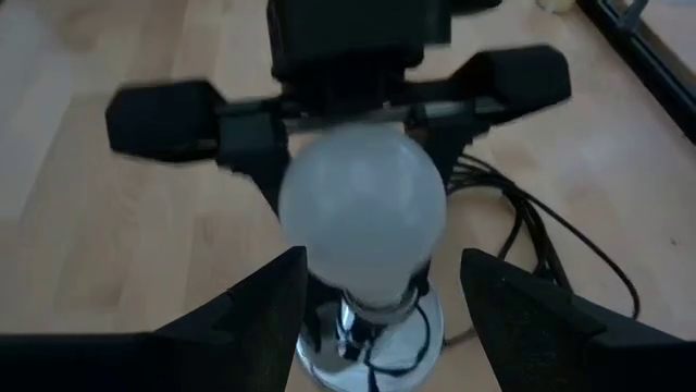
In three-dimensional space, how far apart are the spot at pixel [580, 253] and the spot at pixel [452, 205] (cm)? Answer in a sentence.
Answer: Between the spot at pixel [580, 253] and the spot at pixel [452, 205], the distance is 10.7 cm.
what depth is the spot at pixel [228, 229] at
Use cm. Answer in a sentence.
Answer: The z-distance from the camera to the spot at pixel [228, 229] is 27.5 cm.
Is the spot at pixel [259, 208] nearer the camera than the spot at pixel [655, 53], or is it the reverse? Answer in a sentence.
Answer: Between the spot at pixel [259, 208] and the spot at pixel [655, 53], the one that comes first in depth is the spot at pixel [259, 208].
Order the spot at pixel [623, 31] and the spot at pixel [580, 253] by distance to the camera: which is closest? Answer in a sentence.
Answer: Measured from the camera, the closer of the spot at pixel [623, 31] and the spot at pixel [580, 253] is the spot at pixel [580, 253].
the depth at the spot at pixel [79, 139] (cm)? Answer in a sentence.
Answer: The image puts the spot at pixel [79, 139] at a depth of 31.1 cm.
